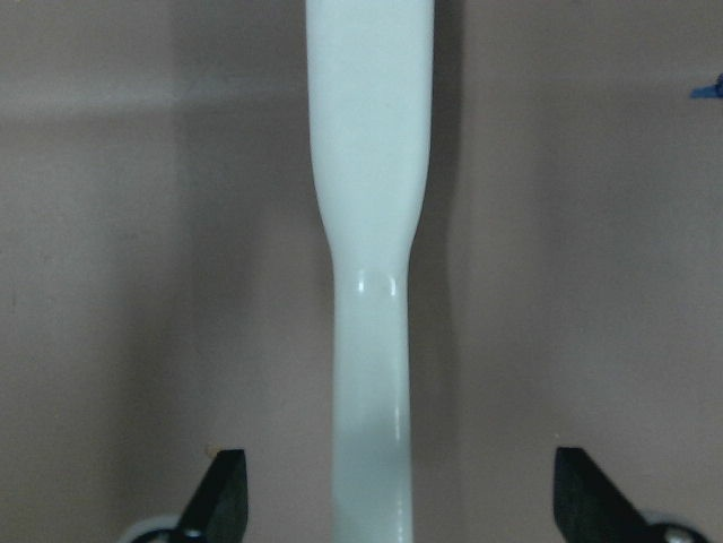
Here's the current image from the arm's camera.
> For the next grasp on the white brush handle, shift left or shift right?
left
